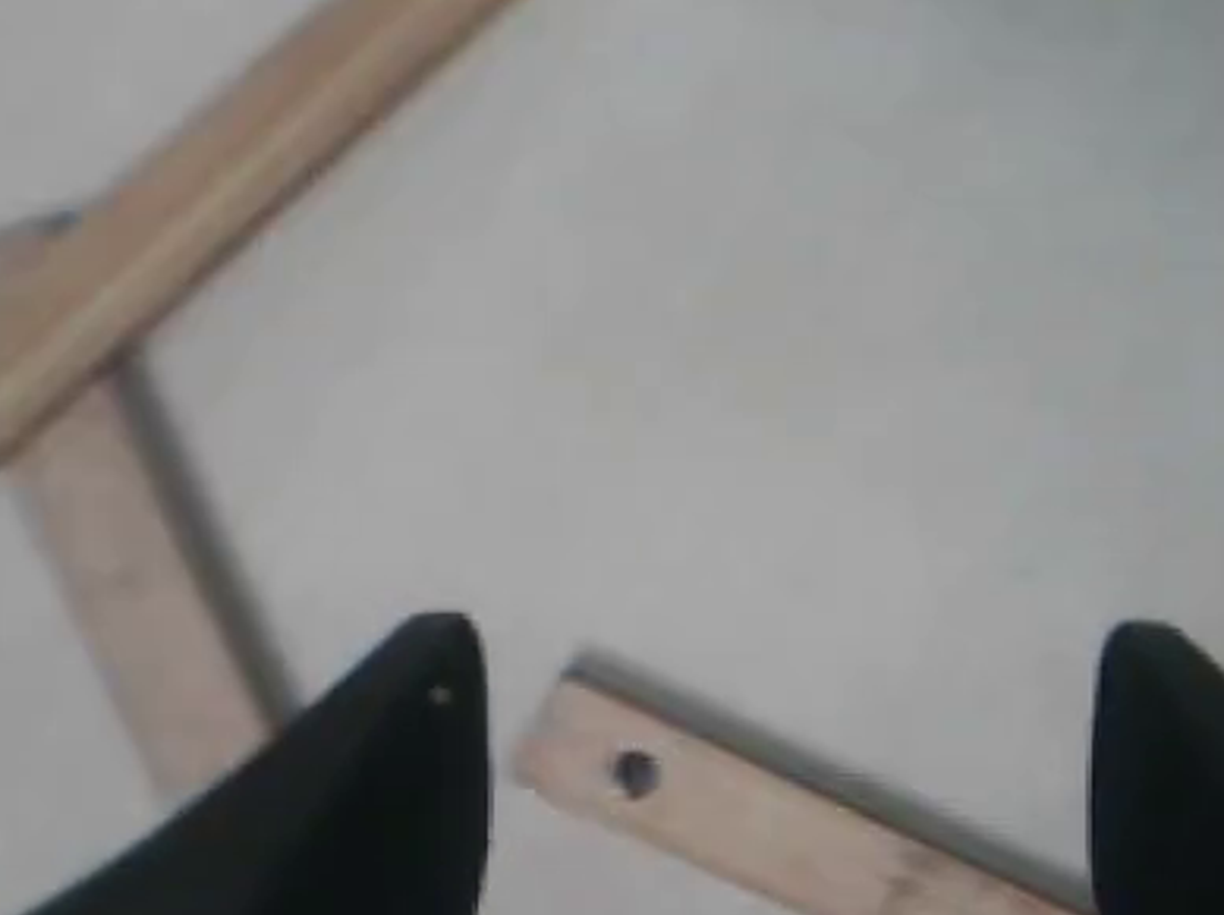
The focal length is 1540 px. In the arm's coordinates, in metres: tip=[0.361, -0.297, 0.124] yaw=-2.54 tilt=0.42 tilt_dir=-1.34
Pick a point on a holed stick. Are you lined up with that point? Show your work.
Holed stick: pixel (832, 841)
Where the gripper would land: (663, 538)
Gap right in the image: about 0.027 m
Gap up in the image: about -0.046 m
Image right, in the arm's axes = (cos(yaw), sin(yaw)) = (cos(-2.54), sin(-2.54)) = (-0.824, -0.566)
Image up, in the arm's axes = (-sin(yaw), cos(yaw)) = (0.566, -0.824)
Move = gap right * image right + gap up * image up = 0.027 * (-0.824, -0.566) + (-0.046) * (0.566, -0.824) = (-0.048, 0.023) m
New position = tip + move = (0.361, -0.297) + (-0.048, 0.023) = (0.313, -0.274) m
Length of the move = sqrt((-0.048)^2 + 0.023^2) = 0.053 m
Lined up (within 0.02 m)? 0.053 >= 0.02, so no
